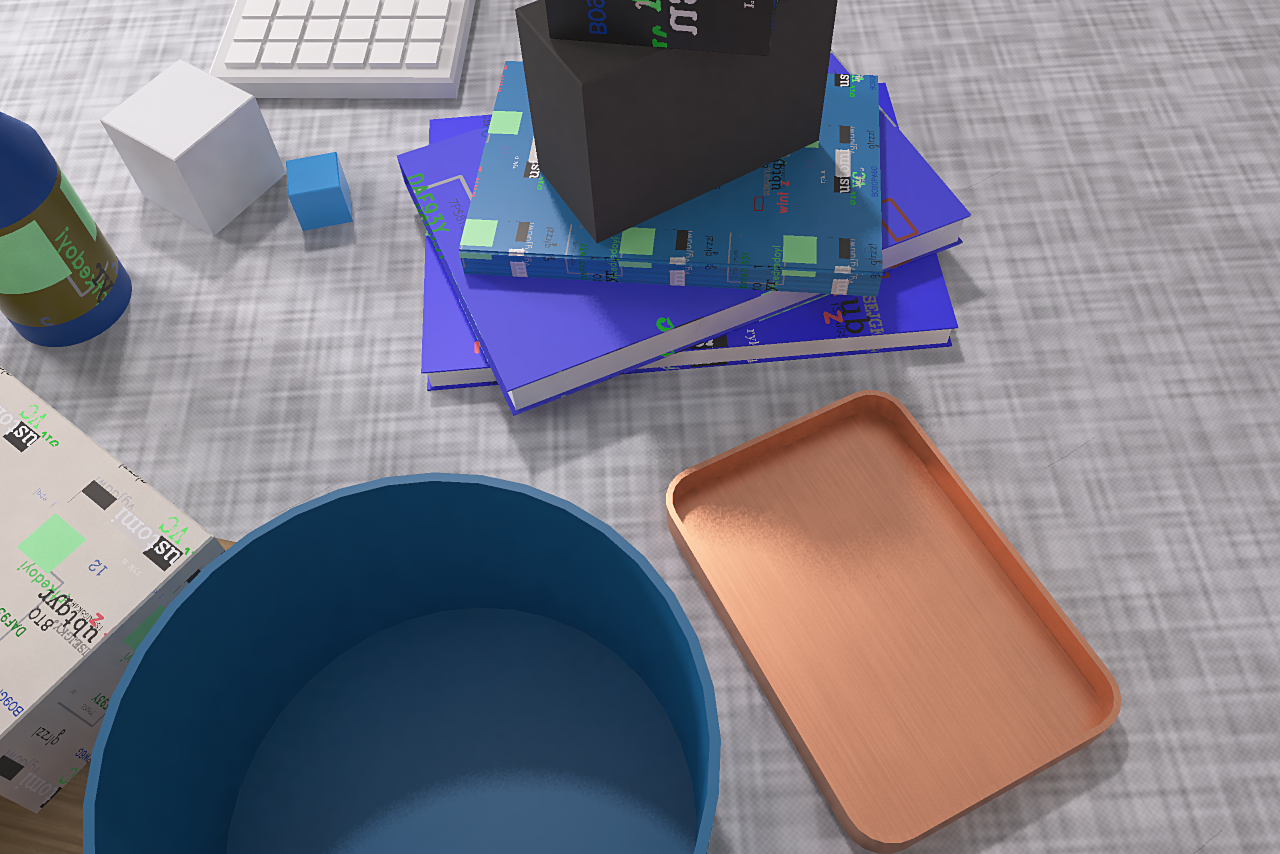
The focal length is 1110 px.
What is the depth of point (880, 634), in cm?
40.9
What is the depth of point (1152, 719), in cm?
39.2
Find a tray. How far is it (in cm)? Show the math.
Location: (887, 619)
Opposite edges: (758, 683), (1006, 537)
Size in the image = √((1006 - 758)² + (683 - 537)²) = 288 px
True size ≈ 11.0 cm
Depth = focal length × true size / size in the image = 1110 × 11.0 / 288 = 42.4 cm
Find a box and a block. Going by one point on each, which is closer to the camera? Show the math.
Box: at (668, 113), depth ≈ 42.4 cm
Block: at (318, 191), depth ≈ 51.4 cm
Depths: 42.4 < 51.4
Answer: box
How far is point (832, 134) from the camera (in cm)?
49.0
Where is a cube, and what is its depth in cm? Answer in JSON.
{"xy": [195, 146], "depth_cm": 49.7}
